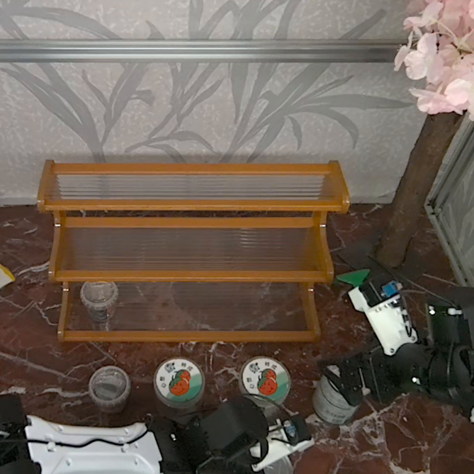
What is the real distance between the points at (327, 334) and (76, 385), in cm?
48.7
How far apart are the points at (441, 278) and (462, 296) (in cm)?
60.0
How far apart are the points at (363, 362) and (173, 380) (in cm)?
32.8
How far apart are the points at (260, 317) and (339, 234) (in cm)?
29.6
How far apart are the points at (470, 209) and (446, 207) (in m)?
0.079
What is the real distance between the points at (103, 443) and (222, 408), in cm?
16.6
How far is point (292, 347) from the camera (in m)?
0.993
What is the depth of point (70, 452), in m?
0.495
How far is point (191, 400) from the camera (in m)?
0.838
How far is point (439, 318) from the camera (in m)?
0.557
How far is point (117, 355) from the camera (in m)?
0.980
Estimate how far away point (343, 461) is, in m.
0.857
